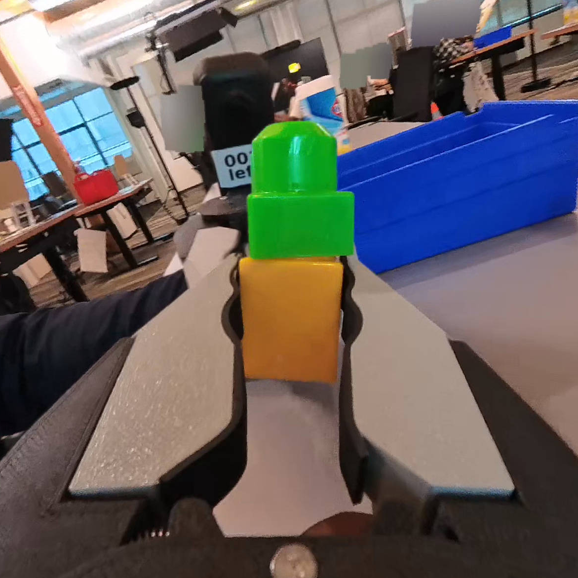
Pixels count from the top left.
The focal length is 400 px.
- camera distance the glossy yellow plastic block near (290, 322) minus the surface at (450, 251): -11.7 in
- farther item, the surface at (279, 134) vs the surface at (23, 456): the surface at (279, 134)
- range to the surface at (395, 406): 3.0 in
